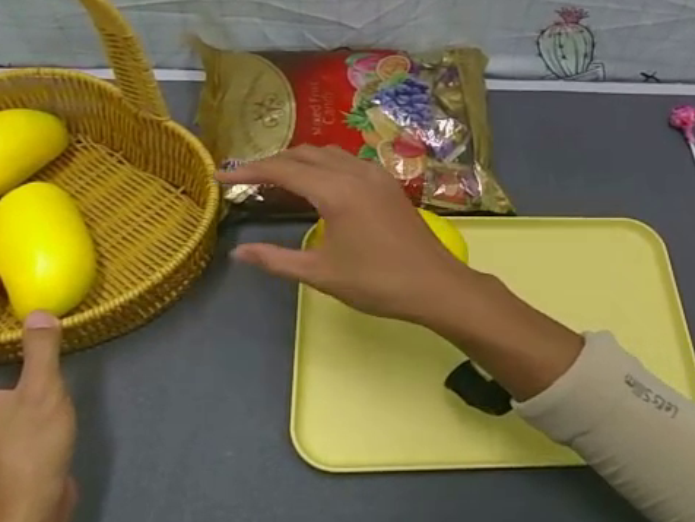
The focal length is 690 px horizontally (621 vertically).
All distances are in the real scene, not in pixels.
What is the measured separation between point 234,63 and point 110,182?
0.519 ft

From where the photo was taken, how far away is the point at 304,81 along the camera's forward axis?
0.606 meters

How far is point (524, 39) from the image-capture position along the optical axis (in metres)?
0.648

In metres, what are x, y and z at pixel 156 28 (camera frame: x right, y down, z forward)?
(-0.174, -0.235, 0.637)

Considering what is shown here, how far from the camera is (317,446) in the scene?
0.492 metres

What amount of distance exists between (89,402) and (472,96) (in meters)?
0.416

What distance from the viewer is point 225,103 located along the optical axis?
609mm

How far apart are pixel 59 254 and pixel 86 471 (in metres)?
0.166

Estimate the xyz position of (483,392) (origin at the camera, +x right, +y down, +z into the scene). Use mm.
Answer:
(87, 92, 438)

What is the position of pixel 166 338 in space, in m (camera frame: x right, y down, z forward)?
(-0.134, 0.063, 0.538)

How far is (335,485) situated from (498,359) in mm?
179

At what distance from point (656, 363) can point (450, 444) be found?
0.175 m

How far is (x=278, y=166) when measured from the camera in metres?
0.415

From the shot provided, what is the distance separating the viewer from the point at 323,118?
22.86 inches

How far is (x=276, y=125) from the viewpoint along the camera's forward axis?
0.581m

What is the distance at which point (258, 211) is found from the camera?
57.7cm

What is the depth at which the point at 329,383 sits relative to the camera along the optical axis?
0.513 meters

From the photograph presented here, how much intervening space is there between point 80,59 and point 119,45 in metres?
0.205
